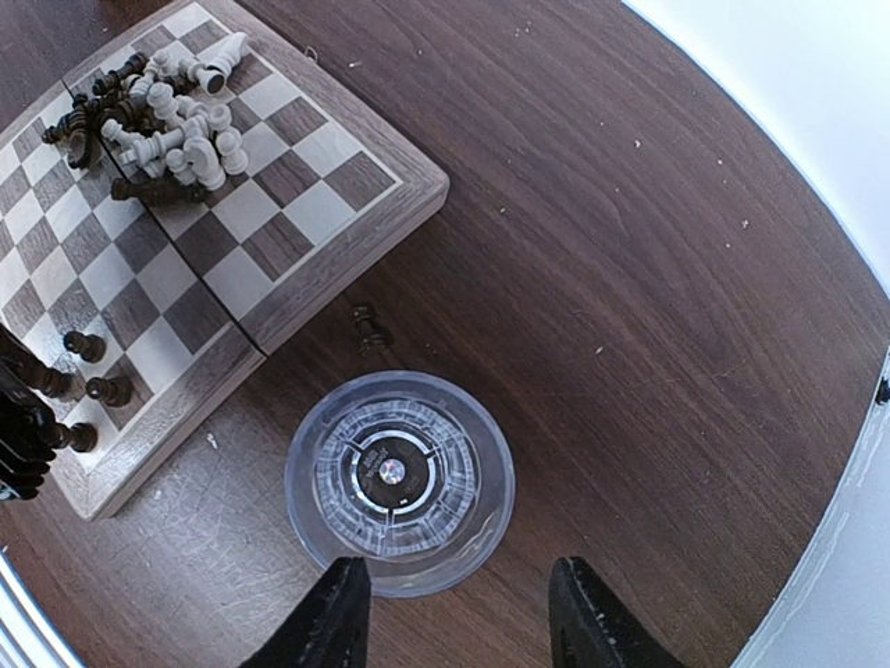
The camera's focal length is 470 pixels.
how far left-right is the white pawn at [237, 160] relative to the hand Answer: 12 cm left
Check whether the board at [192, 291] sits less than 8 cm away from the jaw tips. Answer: nope
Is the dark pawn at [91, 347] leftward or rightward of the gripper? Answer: left
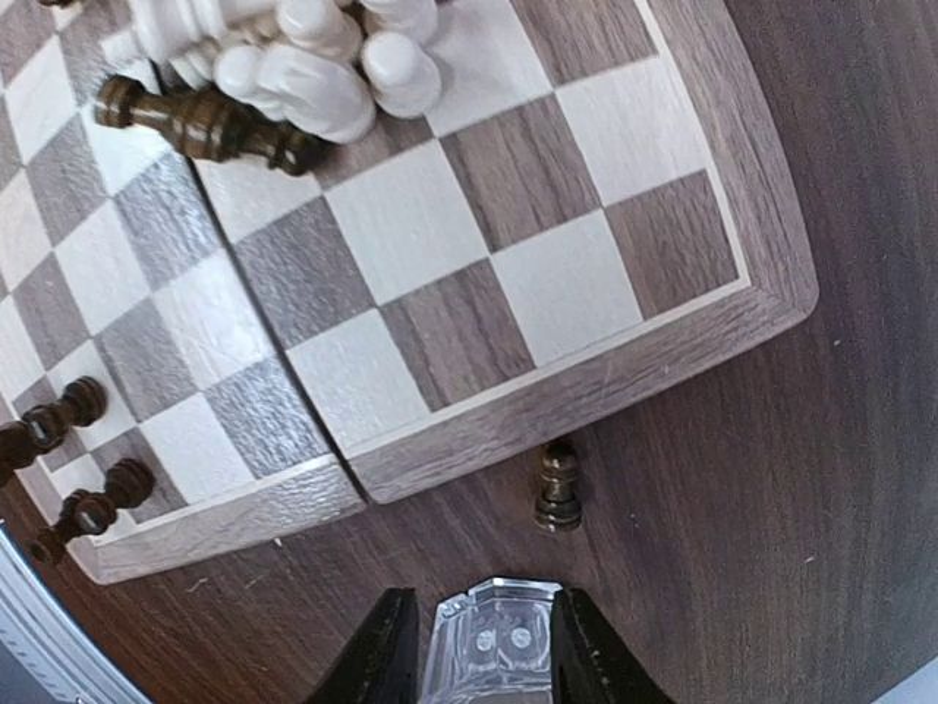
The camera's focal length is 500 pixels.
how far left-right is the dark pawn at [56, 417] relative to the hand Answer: 12 cm left
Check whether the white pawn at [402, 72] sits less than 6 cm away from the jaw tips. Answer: nope
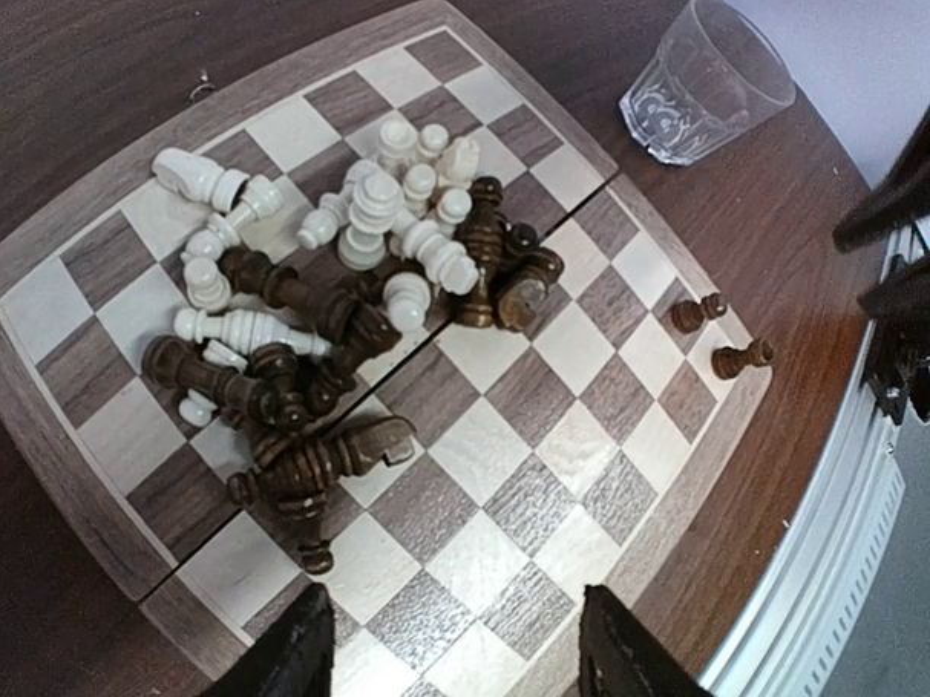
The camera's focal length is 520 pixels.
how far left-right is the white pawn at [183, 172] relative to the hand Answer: 10 cm left
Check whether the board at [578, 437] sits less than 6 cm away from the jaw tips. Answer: nope
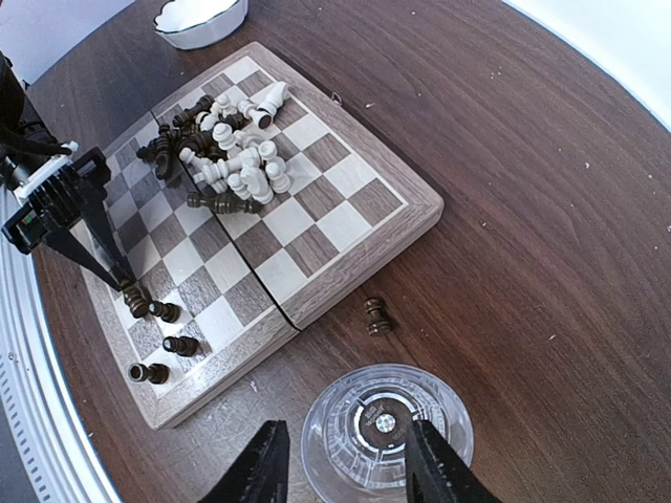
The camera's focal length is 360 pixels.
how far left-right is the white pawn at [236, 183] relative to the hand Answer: 8 cm left
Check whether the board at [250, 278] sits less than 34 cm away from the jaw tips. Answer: yep
